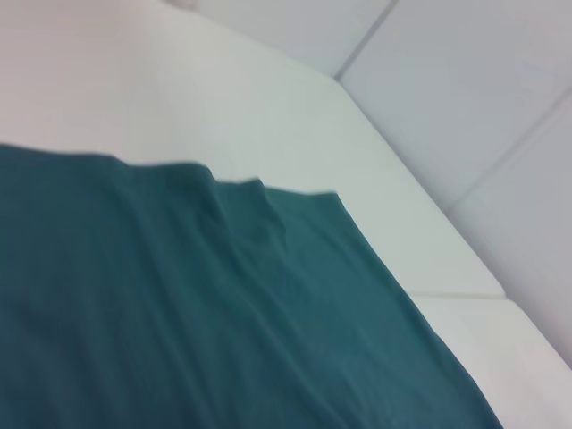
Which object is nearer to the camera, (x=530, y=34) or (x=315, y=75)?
(x=530, y=34)

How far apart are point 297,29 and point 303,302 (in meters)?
0.680

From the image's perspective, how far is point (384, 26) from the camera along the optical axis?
1.104 meters

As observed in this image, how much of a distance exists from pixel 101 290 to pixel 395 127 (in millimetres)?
815

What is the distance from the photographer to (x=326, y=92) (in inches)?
42.04

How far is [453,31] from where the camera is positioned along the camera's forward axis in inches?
39.39

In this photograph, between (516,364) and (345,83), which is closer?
(516,364)

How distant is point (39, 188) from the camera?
16.07 inches

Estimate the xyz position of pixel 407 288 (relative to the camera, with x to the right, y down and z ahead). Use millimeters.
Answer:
(158, 86, 673)

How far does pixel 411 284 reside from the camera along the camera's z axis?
0.686 meters

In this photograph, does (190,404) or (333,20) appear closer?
(190,404)

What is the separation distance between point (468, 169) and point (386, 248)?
33.4 centimetres

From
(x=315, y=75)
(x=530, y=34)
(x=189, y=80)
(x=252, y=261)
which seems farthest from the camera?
(x=315, y=75)

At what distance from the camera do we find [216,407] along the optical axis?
361 mm

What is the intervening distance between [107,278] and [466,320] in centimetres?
49.3

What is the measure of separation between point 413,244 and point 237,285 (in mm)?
395

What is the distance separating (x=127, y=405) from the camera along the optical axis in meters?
0.325

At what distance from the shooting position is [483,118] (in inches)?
37.47

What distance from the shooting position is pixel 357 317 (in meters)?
0.544

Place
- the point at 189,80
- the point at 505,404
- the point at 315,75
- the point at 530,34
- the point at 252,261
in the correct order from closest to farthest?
1. the point at 252,261
2. the point at 505,404
3. the point at 189,80
4. the point at 530,34
5. the point at 315,75

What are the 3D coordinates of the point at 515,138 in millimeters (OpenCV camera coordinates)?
(391, -133, 913)

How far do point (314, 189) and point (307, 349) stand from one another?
0.301m

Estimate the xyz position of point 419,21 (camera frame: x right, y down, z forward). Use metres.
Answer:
(0.266, -0.376, 1.049)
